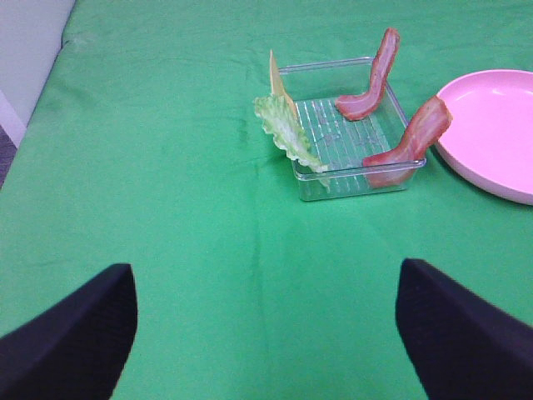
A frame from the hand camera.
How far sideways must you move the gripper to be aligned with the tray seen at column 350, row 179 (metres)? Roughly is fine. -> 0.09m right
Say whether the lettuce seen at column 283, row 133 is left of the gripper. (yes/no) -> no
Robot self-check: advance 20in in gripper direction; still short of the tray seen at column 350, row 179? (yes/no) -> no
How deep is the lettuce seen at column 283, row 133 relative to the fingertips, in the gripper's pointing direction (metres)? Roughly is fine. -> about 0.31m
